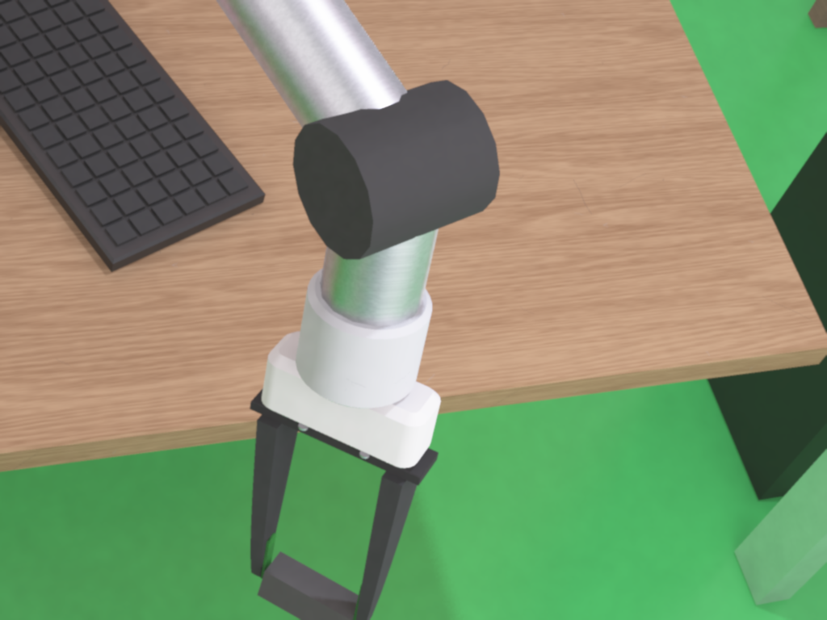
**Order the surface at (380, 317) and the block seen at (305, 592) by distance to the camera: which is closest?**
surface at (380, 317)

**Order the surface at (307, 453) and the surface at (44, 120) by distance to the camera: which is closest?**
surface at (44, 120)

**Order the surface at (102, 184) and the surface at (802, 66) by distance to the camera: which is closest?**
surface at (102, 184)

